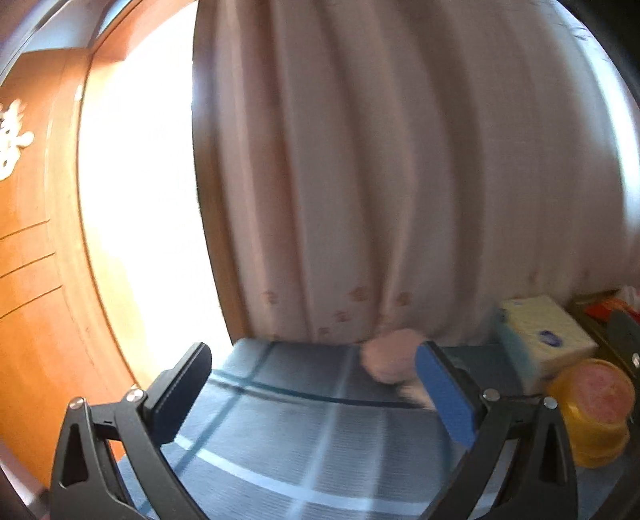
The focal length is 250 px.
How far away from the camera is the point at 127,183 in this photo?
0.485 metres

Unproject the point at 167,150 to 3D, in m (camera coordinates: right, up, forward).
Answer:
(-0.272, 0.229, 0.356)

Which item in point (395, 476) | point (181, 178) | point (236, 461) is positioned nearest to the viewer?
point (395, 476)

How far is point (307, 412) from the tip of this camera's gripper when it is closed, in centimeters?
12.2

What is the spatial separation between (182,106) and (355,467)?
531 mm

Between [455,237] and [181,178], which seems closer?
[455,237]

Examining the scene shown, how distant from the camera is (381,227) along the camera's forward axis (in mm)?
255

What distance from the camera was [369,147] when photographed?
227 mm

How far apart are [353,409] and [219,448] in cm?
12.9

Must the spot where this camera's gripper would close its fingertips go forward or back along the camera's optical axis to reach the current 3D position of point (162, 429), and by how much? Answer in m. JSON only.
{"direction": "back", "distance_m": 0.074}

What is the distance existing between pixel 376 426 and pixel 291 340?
17.2cm

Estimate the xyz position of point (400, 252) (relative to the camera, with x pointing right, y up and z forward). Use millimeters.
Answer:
(83, 20, 223)

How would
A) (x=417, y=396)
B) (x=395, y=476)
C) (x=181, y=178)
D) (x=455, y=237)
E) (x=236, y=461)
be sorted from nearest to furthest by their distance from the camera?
(x=395, y=476) < (x=236, y=461) < (x=417, y=396) < (x=455, y=237) < (x=181, y=178)

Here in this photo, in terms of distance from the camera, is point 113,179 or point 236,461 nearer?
point 236,461

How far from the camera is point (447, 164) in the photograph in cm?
19.0

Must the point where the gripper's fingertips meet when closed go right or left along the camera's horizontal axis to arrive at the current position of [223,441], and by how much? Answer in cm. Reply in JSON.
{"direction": "left", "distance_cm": 8.0}

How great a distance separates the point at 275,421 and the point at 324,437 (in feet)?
0.163

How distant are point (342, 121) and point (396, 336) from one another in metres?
0.228

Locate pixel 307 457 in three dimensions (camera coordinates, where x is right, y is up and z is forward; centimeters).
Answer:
(-0.5, -14.7, 15.6)

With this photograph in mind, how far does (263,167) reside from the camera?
0.738 feet

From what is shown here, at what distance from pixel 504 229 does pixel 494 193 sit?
43 mm

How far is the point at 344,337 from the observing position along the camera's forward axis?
29.8cm

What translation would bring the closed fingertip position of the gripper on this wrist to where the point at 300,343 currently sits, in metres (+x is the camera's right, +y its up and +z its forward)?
(-0.017, -0.059, 0.185)

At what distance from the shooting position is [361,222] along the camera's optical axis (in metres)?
0.247

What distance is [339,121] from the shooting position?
0.685 ft

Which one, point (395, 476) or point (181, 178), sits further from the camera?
point (181, 178)

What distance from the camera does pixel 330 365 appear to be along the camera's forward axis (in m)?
0.269
